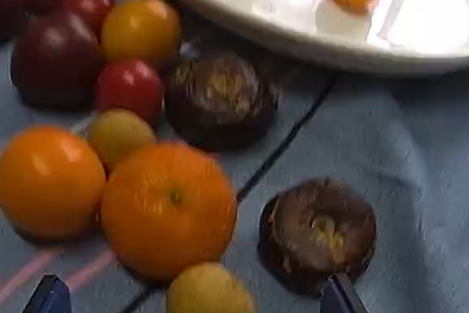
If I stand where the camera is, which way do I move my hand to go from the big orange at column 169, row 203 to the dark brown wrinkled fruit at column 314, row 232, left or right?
Right
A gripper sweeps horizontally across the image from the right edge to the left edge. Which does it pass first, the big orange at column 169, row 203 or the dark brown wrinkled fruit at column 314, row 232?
The dark brown wrinkled fruit
